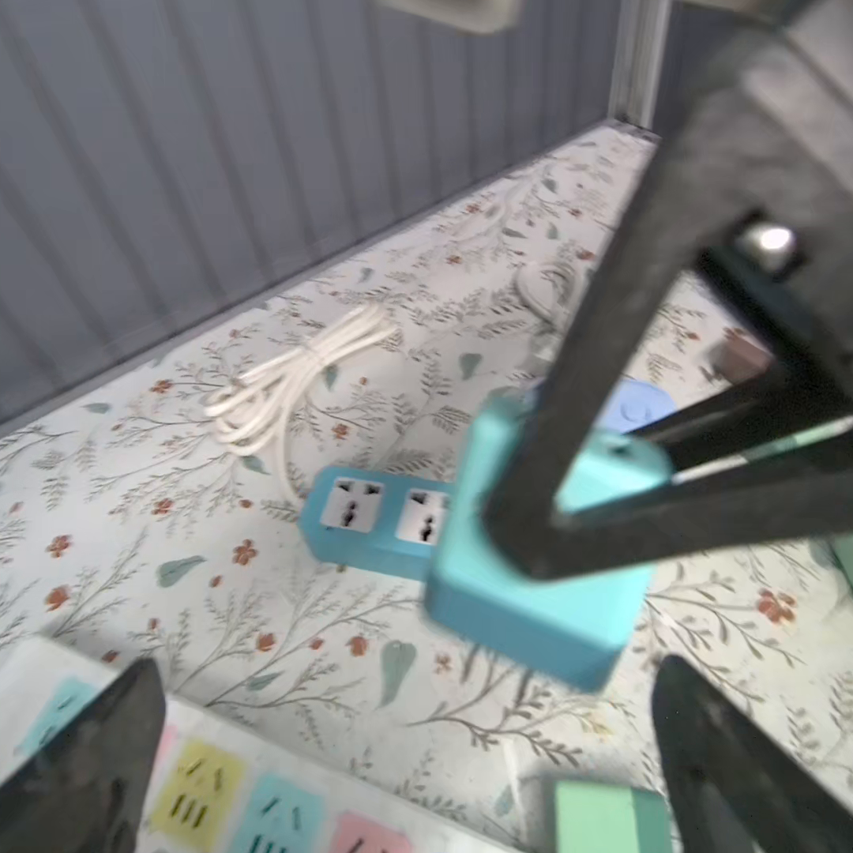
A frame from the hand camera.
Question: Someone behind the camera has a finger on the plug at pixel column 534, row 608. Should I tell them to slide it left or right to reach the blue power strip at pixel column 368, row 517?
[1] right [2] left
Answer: [2]

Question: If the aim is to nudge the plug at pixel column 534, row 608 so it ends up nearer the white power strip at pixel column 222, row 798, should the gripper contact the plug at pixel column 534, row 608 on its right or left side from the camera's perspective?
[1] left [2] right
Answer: [2]

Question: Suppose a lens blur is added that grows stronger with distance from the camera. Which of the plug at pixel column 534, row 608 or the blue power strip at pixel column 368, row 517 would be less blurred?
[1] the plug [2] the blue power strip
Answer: [1]

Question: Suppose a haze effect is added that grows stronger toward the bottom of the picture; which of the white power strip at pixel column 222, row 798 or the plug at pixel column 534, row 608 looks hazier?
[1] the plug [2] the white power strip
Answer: [2]

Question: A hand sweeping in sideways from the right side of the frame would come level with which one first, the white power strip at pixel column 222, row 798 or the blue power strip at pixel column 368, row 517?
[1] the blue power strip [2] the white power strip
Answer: [1]

